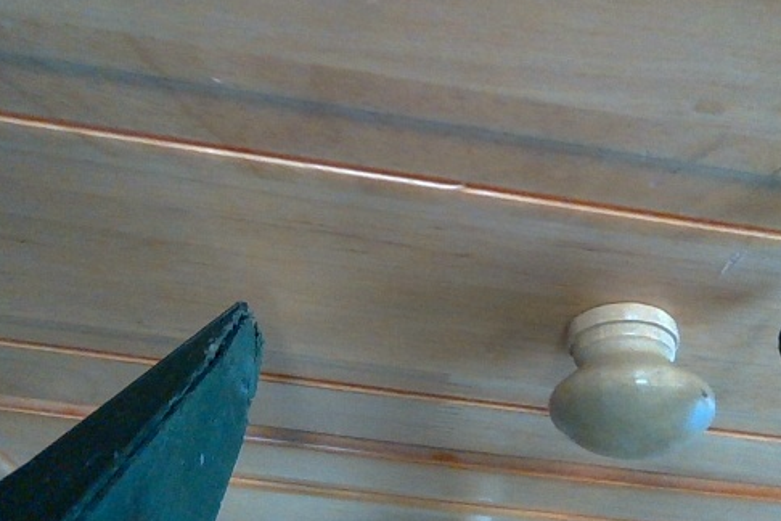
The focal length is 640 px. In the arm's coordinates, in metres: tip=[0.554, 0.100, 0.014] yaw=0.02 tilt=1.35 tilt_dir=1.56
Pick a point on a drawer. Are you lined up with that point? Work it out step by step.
Drawer: pixel (421, 233)
Spot straight below the gripper: (502, 318)
Gap right in the picture ≈ -0.015 m
Gap up in the picture ≈ 0.004 m
Picture right, in the arm's axes = (cos(yaw), sin(yaw)) = (cos(0.02), sin(0.02)) = (1.000, 0.020)
Picture up, in the arm's axes = (-sin(yaw), cos(yaw)) = (-0.020, 1.000)
Move = gap right * picture right + gap up * picture up = -0.015 * (1.000, 0.020) + 0.004 * (-0.020, 1.000) = (-0.015, 0.004) m
New position = tip + move = (0.554, 0.100) + (-0.015, 0.004) = (0.539, 0.104) m
Length of the move = sqrt((-0.015)^2 + 0.004^2) = 0.016 m
Lined up (within 0.02 m)? 0.016 < 0.02, so yes
